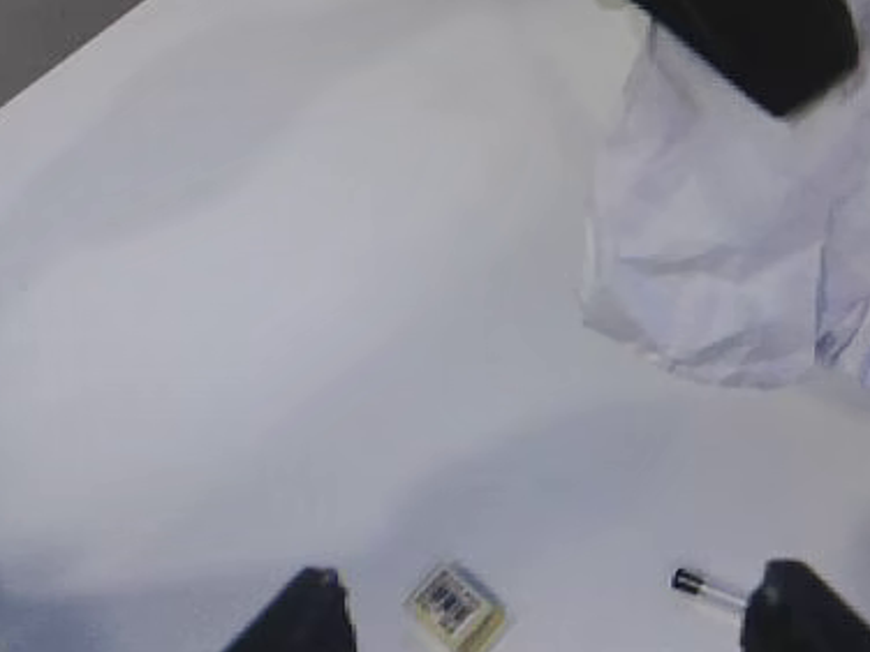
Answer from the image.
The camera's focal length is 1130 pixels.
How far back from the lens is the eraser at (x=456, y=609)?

roughly 17.0 inches

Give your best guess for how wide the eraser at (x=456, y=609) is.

roughly 1.4 inches

